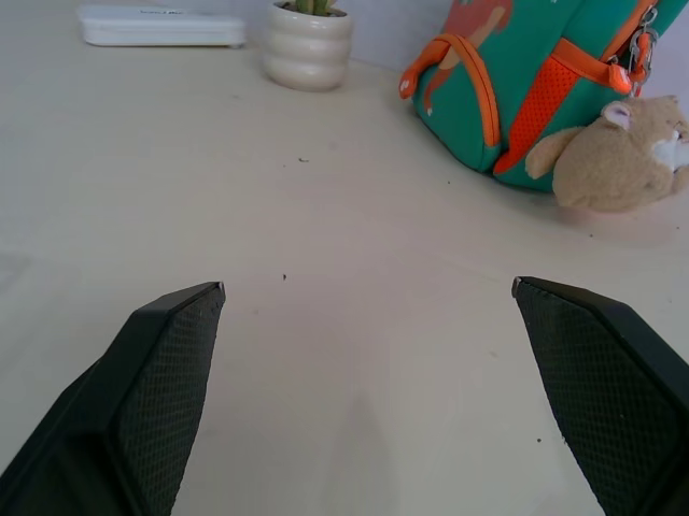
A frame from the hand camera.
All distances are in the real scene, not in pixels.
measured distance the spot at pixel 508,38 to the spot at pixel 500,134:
8 centimetres
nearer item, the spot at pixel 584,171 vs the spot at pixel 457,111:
The spot at pixel 584,171
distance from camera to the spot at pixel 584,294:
8 centimetres
